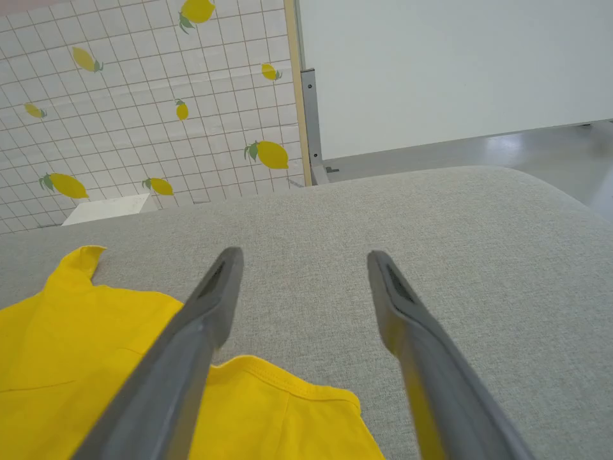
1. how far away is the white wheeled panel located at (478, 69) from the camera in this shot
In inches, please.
36.7
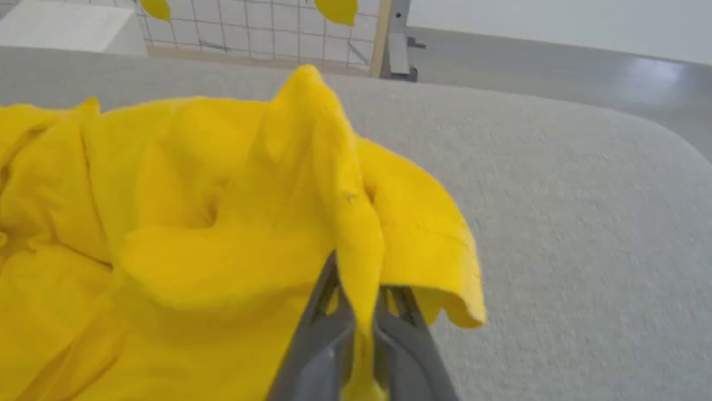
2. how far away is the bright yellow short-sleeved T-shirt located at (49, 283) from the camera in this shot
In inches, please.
7.8
